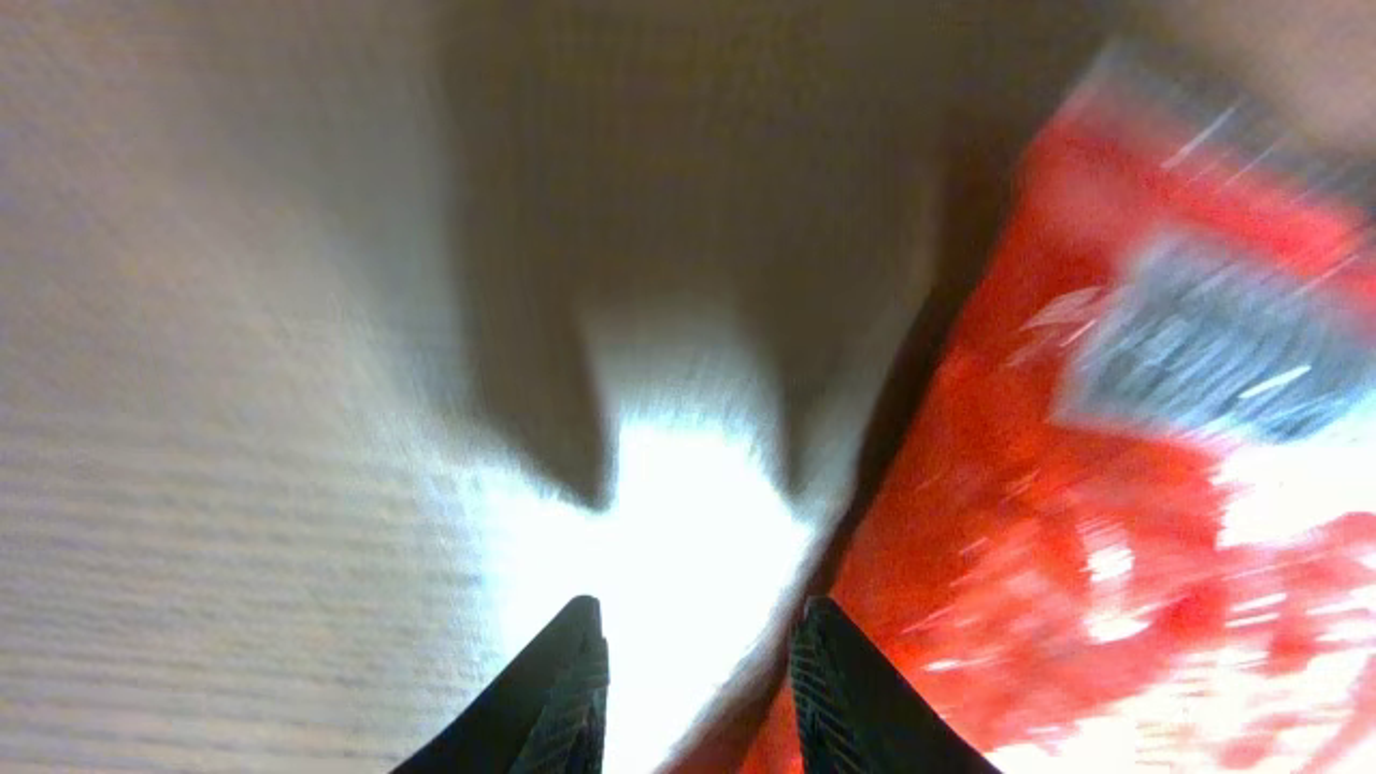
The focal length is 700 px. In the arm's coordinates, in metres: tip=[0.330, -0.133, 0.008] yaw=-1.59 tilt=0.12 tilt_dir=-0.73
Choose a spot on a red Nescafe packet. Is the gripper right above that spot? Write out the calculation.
Red Nescafe packet: at (1106, 583)
Spot straight below the gripper: (679, 561)
Gap right in the picture ≈ 0.057 m
Gap up in the picture ≈ 0.006 m, ignoring height (the point only appears below the landing spot because of the viewpoint)
Picture right, in the arm's axes = (cos(yaw), sin(yaw)) = (cos(-1.59), sin(-1.59)) = (-0.019, -1.000)
Picture up, in the arm's axes = (-sin(yaw), cos(yaw)) = (1.000, -0.019)
Move = gap right × picture right + gap up × picture up = 0.057 × (-0.019, -1.000) + 0.006 × (1.000, -0.019) = (0.005, -0.057) m
New position = tip + move = (0.330, -0.133) + (0.005, -0.057) = (0.335, -0.190) m
Length of the move = √(0.005² + (-0.057)²) = 0.057 m
Lined up (within 0.02 m)? 0.057 ≥ 0.02, so no
